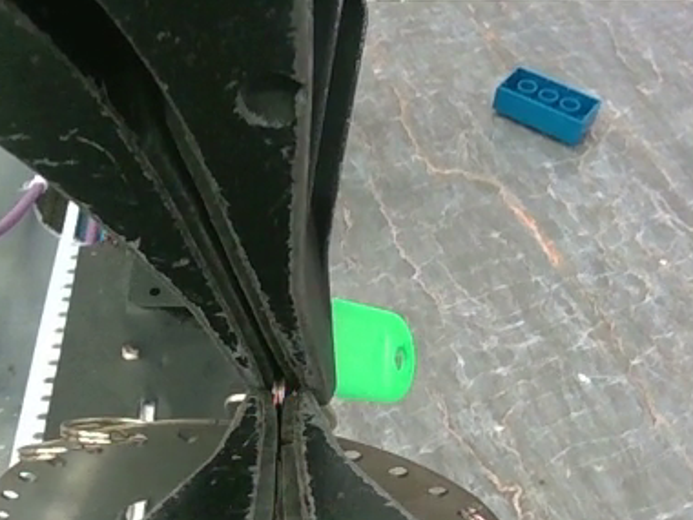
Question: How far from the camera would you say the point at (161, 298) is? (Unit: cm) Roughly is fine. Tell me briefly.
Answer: Estimated at 43 cm.

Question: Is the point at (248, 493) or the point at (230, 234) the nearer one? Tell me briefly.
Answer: The point at (248, 493) is the nearer one.

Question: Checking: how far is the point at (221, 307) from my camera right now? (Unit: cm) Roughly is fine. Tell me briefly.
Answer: It's 13 cm away.

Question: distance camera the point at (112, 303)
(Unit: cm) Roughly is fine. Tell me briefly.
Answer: I'd say 43 cm.

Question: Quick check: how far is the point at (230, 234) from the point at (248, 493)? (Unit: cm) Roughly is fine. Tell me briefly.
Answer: I'd say 4 cm.

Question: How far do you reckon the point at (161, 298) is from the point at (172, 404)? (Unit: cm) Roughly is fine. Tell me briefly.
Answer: Best guess: 7 cm.

